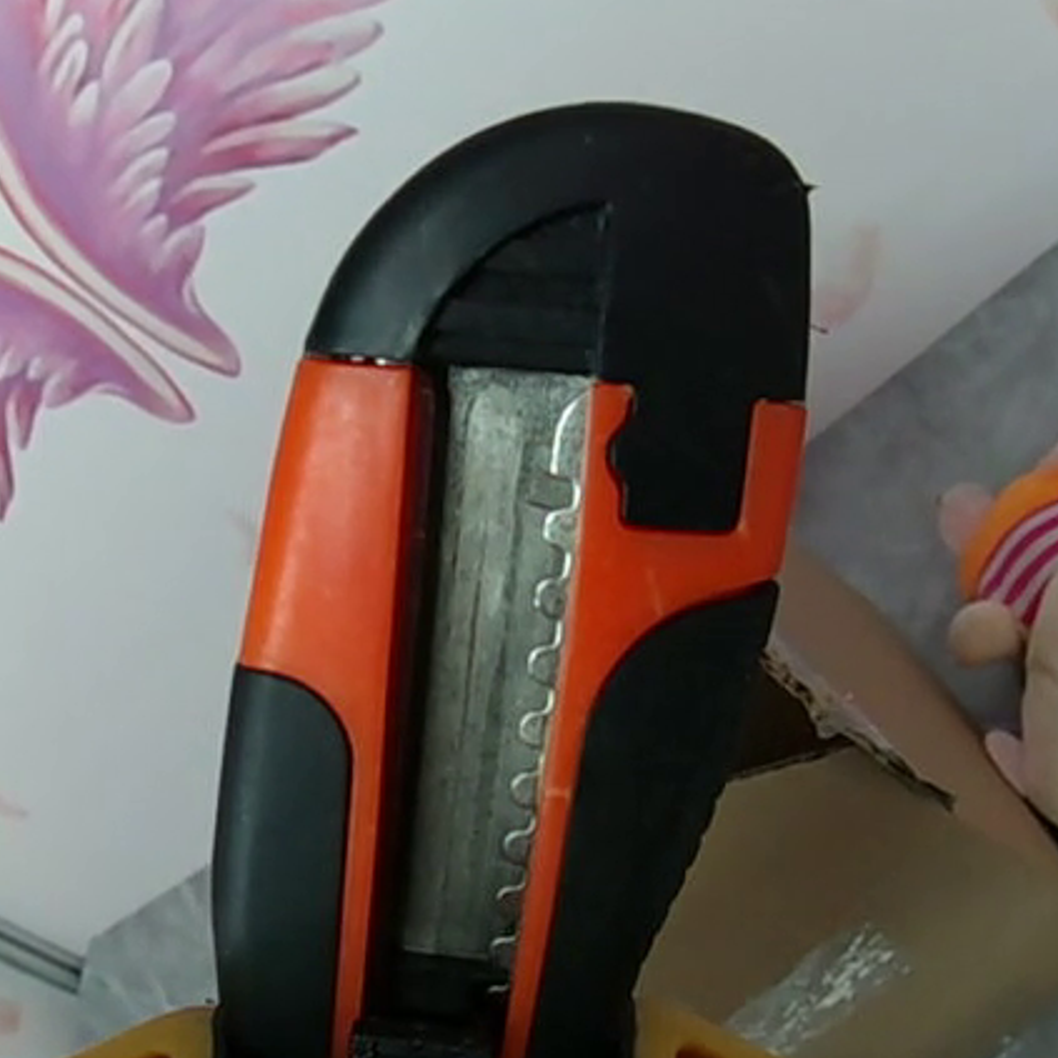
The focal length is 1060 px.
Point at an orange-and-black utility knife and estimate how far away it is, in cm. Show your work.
Location: (541, 458)
Opposite edges: (241, 656), (732, 749)
Size in pixels = √((732 - 241)² + (749 - 656)²) = 500 px
True size ≈ 3.5 cm
Distance from the camera = focal length × true size / size in pixels = 1060 × 3.5 / 500 = 7.4 cm
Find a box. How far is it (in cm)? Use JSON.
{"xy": [881, 919], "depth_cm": 23.0}
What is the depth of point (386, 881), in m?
0.07
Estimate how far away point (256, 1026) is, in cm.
7.4
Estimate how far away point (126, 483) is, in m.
0.61
